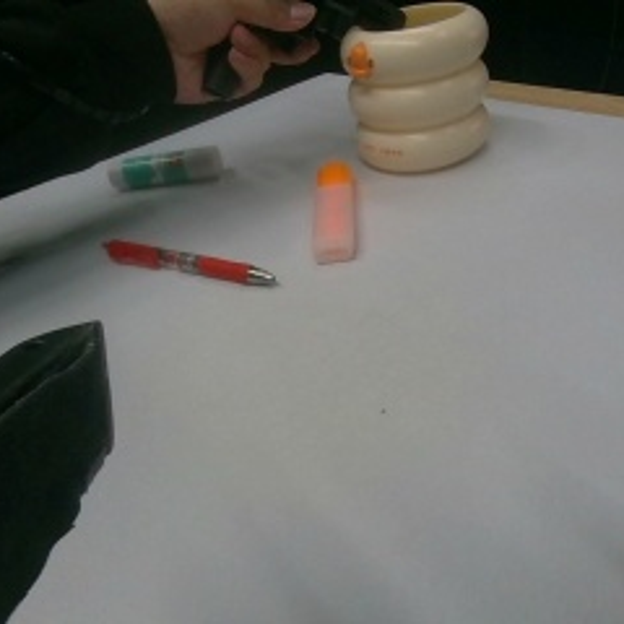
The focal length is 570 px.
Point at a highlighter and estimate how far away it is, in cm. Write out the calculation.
Position in the image: (188, 165)
Opposite edges: (111, 176), (221, 161)
Span in the image = √((221 − 111)² + (176 − 161)²) = 111 px
Real span ≈ 9.9 cm
Depth = focal length × real span / span in the image = 570 × 9.9 / 111 = 50.8 cm
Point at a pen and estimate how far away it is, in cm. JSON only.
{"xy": [139, 253], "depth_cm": 37.5}
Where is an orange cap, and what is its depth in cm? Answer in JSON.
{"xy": [334, 175], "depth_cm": 40.2}
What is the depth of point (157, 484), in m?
0.228
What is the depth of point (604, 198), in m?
0.345
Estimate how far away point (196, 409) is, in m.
0.259
